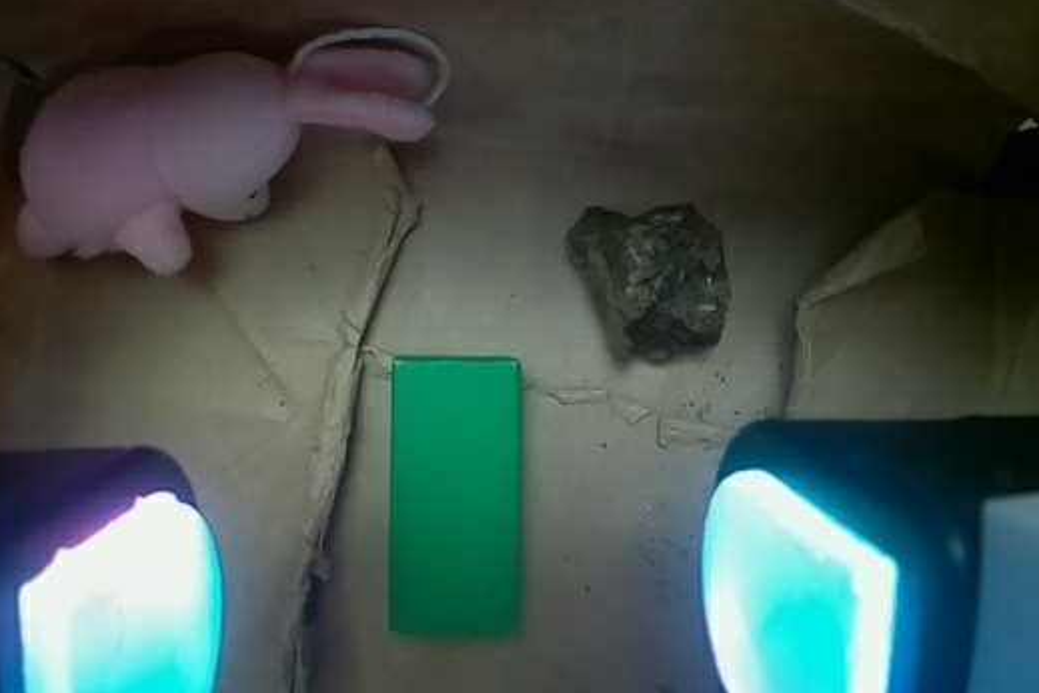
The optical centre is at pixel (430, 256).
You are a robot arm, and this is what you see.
### Could you estimate the x, y, z coordinates of the pink plush rabbit relative to the camera? I'd like them in mm, and the axes are x right, y down, z forward.
(-52, -21, 143)

